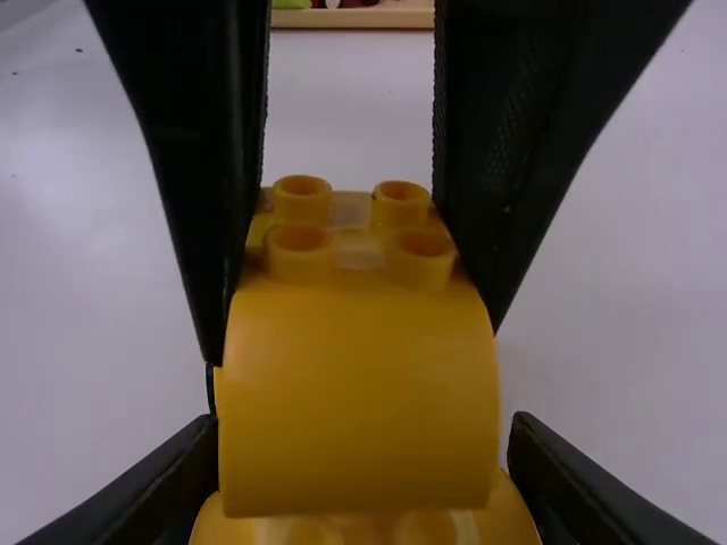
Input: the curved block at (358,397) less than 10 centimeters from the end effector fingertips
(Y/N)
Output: Y
